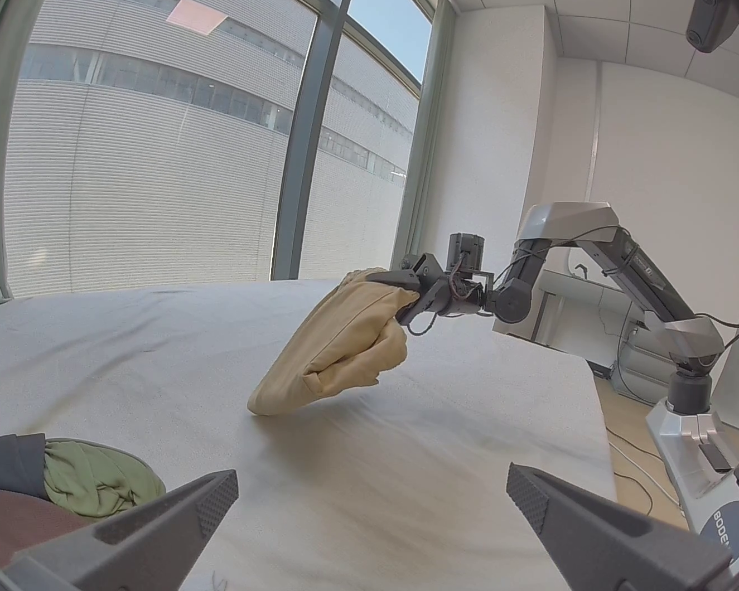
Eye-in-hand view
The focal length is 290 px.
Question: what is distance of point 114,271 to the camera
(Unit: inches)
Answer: 37.0 inches

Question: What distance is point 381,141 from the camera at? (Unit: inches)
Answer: 77.7 inches

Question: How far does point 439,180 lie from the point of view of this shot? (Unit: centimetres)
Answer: 215.3 centimetres

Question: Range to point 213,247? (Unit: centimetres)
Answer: 129.8 centimetres

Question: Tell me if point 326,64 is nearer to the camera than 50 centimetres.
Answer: No

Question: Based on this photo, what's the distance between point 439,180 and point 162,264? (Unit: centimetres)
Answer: 192.7 centimetres

